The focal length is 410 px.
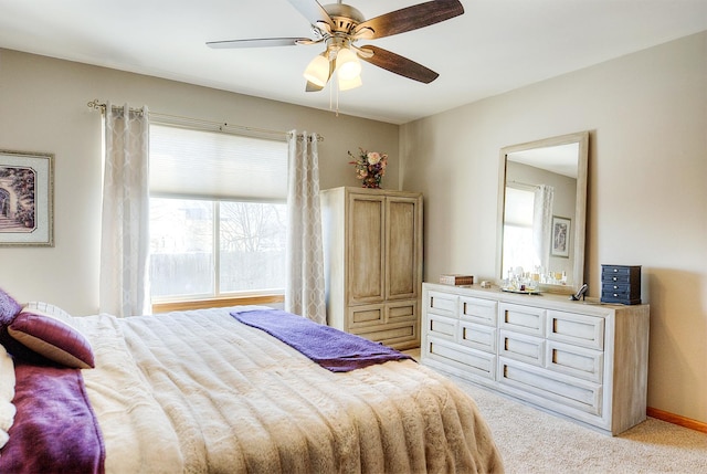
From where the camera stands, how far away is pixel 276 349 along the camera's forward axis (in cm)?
208

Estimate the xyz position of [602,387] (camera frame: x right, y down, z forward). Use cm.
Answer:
(167, 101, 272)

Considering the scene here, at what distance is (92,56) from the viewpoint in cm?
329

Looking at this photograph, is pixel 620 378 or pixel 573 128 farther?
pixel 573 128

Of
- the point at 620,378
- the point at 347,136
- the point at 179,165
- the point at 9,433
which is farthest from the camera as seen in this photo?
the point at 347,136

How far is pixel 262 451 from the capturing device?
1.20 m

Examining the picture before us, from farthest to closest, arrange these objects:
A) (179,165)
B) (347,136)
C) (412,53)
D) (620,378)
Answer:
(347,136)
(179,165)
(412,53)
(620,378)

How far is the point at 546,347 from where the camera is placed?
305 cm

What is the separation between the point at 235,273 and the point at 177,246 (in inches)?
24.3

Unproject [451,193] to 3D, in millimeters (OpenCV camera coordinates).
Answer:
(1098, -484, 4555)

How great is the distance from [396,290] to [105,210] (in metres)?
2.92

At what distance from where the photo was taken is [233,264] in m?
4.10

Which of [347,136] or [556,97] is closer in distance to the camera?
[556,97]

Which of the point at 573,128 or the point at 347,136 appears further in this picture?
the point at 347,136

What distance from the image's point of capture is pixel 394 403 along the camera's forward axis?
151 cm

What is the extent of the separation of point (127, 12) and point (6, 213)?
182 cm

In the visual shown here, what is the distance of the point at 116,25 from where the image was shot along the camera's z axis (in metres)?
2.79

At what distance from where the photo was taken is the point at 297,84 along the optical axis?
3.88 m

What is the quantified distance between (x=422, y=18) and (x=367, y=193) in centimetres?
253

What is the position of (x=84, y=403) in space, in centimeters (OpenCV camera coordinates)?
(-91, 56, 137)

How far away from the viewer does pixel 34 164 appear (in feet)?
10.5

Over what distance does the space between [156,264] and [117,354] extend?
1.95 meters

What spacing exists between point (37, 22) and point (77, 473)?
3032 mm
